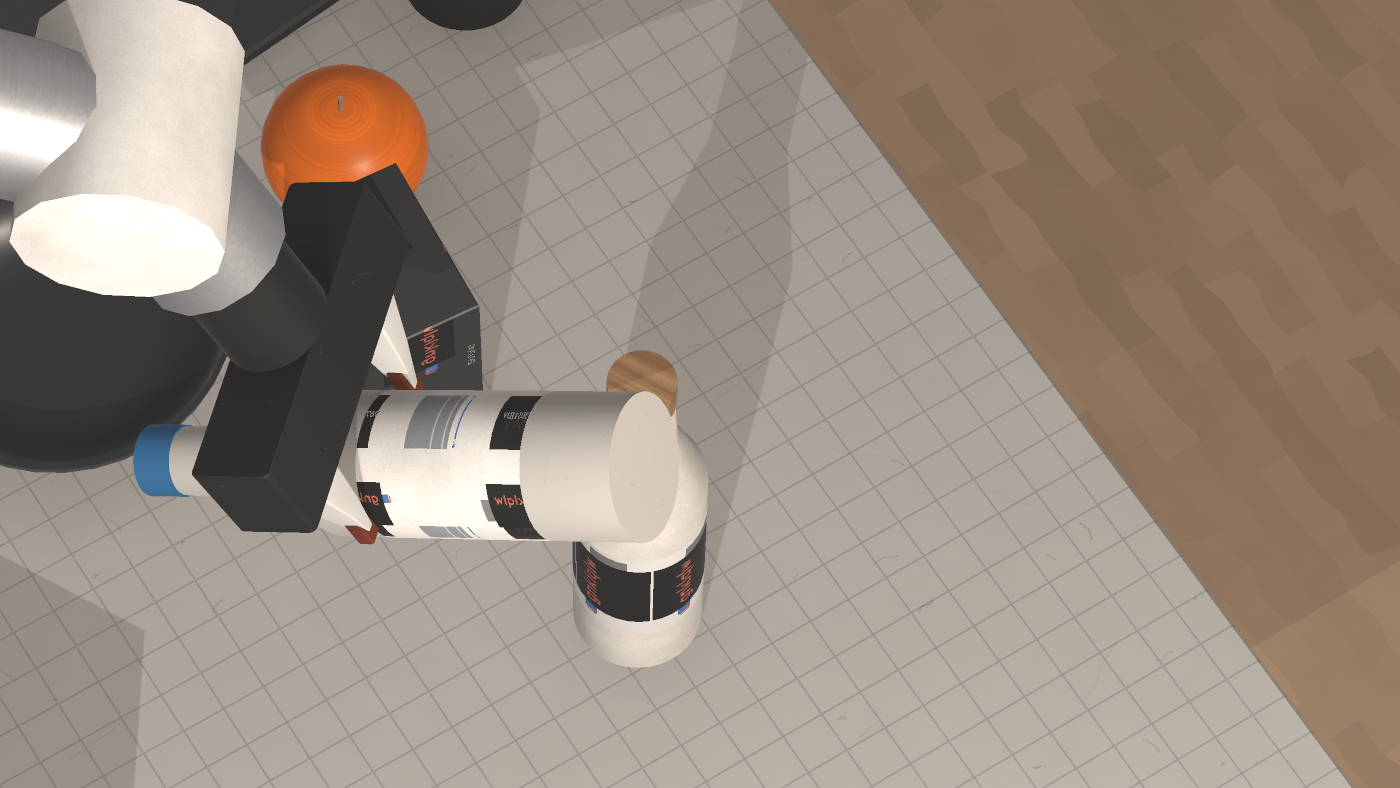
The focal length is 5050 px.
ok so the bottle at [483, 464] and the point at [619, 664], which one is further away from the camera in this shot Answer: Looks like the point at [619, 664].
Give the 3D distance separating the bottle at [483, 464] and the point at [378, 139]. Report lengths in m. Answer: Estimated: 0.41 meters.
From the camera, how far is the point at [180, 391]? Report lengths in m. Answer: Somewhere near 2.37 meters.
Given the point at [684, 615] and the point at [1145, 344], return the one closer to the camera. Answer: The point at [684, 615].
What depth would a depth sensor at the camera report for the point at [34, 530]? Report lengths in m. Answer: 2.36 meters.
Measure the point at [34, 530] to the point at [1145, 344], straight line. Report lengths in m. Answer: The distance is about 0.97 meters.
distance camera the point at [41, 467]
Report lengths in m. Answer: Close to 2.32 meters.
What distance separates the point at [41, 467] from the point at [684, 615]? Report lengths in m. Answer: Roughly 0.30 meters.
